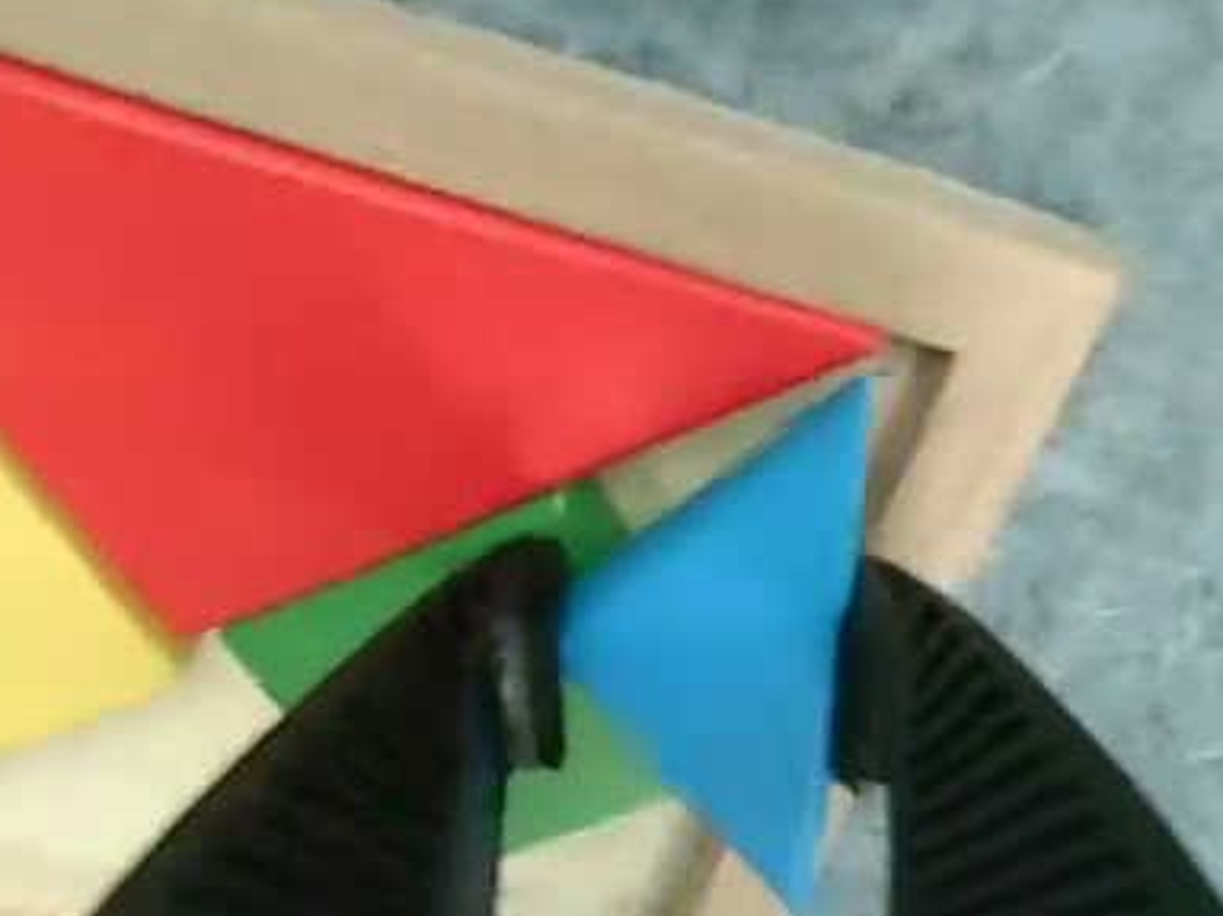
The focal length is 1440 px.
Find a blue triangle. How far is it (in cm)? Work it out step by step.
Position in the image: (700, 636)
Edge pixels: (569, 609), (835, 643)
Size in the image = sqrt((835 - 569)^2 + (643 - 609)^2) = 268 px
Actual size: about 2.1 cm
Depth = focal length * actual size / size in the image = 1440 * 2.1 / 268 = 11.3 cm
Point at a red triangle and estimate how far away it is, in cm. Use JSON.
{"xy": [276, 365], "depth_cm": 11.3}
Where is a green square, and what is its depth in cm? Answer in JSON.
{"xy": [288, 646], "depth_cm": 12.8}
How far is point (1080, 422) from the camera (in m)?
0.124
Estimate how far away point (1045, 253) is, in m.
0.107
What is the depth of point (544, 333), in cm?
11.1
